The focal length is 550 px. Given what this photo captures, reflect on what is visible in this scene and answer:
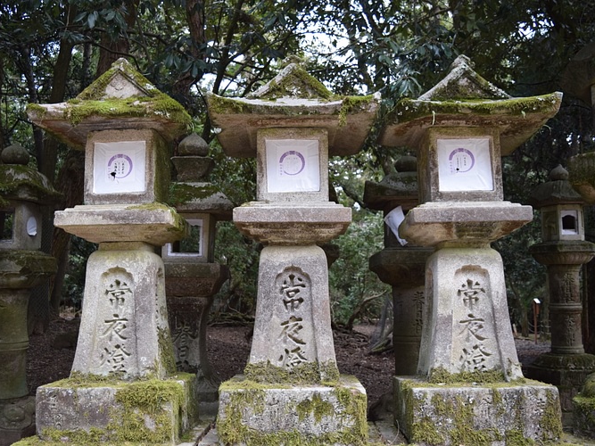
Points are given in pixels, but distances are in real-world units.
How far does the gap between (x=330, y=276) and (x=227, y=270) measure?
1061cm

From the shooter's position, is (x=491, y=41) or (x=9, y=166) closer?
(x=9, y=166)

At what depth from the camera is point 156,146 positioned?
4702mm

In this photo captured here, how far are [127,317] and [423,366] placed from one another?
2510 millimetres

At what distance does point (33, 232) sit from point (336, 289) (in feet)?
44.9

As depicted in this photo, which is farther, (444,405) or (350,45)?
(350,45)

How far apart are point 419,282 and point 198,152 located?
119 inches

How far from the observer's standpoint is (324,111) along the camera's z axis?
175 inches

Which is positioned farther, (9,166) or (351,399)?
(9,166)

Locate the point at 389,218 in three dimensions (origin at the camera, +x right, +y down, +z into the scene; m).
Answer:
(1.01, -0.04, 6.05)

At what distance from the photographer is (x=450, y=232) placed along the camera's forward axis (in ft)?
14.6

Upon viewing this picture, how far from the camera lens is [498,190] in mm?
4616

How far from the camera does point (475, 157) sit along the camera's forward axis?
468cm

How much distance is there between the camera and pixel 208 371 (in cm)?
633

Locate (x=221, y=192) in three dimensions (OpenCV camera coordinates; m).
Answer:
(-0.88, -0.36, 6.36)

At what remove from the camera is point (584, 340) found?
10.4 metres

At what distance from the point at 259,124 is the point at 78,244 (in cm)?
1058

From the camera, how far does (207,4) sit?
29.7 feet

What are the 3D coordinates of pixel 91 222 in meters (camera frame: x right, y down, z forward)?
(-1.64, 0.00, 4.32)

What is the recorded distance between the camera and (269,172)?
4.65 meters

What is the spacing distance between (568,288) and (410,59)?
14.8 feet

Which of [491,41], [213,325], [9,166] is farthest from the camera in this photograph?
[213,325]

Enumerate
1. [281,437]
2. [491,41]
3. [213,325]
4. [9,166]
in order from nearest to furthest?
1. [281,437]
2. [9,166]
3. [491,41]
4. [213,325]
